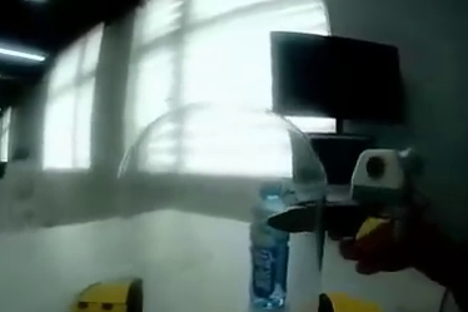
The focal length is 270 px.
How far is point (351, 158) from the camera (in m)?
1.079
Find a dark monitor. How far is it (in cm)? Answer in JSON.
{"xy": [325, 75], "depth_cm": 103.0}
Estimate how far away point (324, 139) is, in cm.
110.5
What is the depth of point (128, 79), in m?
2.380
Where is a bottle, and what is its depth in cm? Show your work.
Location: (268, 241)
Opposite edges: (250, 246), (288, 246)
Size in the image = 288 − 250 = 38 px
Actual size ≈ 5.9 cm
Depth = focal length × actual size ÷ size in the image = 270 × 5.9 ÷ 38 = 41.9 cm
